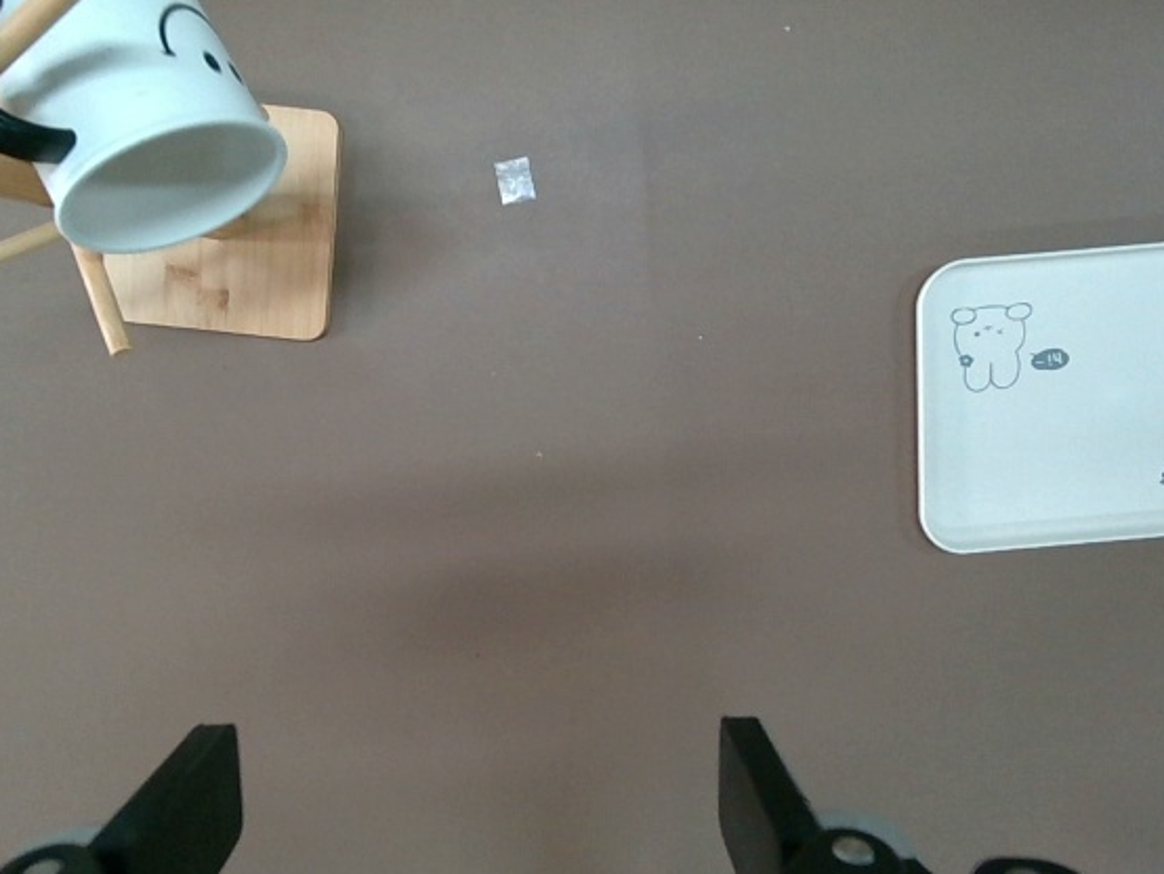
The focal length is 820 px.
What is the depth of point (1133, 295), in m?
0.589
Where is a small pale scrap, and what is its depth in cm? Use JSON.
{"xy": [513, 175], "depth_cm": 57.6}
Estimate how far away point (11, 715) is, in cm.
63.5
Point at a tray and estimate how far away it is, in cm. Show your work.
Pixel: (1059, 360)
Endpoints: (1058, 253), (1062, 543)
Size in pixels = √((1062 − 1058)² + (543 − 253)²) = 290 px
True size ≈ 21.7 cm
Depth = focal length × true size ÷ size in pixels = 820 × 21.7 ÷ 290 = 61.4 cm
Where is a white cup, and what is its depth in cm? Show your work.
Pixel: (148, 139)
Endpoints: (2, 151), (208, 25)
Size in pixels = √((208 − 2)² + (151 − 25)²) = 241 px
True size ≈ 9.2 cm
Depth = focal length × true size ÷ size in pixels = 820 × 9.2 ÷ 241 = 31.3 cm
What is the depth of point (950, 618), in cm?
62.7
